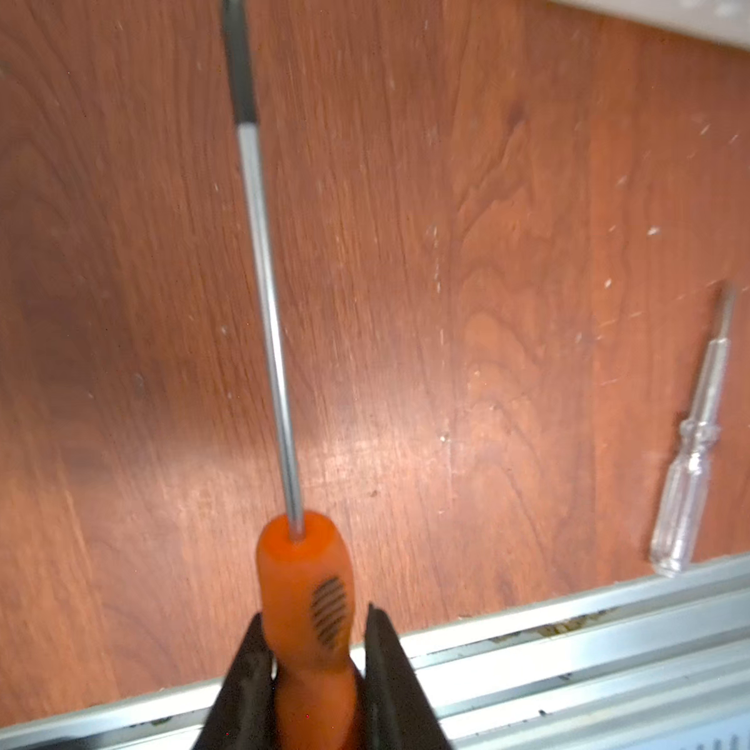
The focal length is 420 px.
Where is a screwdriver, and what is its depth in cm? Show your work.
Pixel: (687, 480)
Edge pixels: (666, 575), (730, 286)
Span in the image = sqrt((730 - 666)**2 + (575 - 286)**2) = 296 px
Real span ~ 13.3 cm
Depth = focal length * real span / span in the image = 420 * 13.3 / 296 = 18.9 cm
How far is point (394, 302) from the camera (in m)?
0.175
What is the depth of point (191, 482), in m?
0.176
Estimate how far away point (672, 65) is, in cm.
17.3
